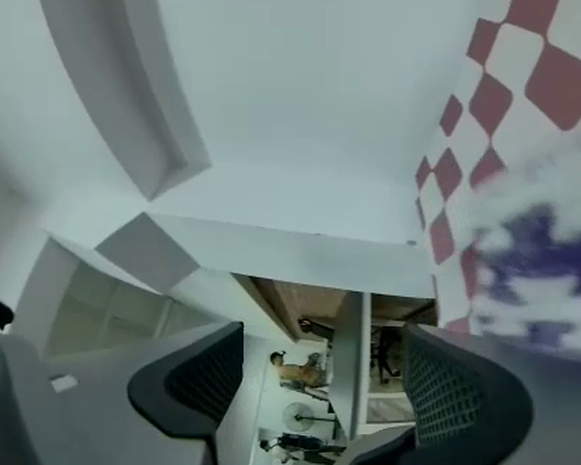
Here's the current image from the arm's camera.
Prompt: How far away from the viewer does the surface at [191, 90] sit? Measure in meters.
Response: 0.43 m

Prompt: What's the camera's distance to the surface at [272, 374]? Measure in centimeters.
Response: 432 cm

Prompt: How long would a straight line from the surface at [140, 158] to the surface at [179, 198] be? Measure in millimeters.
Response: 158 mm

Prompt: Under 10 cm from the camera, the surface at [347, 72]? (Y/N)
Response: N

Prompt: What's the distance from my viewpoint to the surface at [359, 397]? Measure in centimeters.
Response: 82 cm

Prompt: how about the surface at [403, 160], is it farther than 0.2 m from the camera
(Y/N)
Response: Y

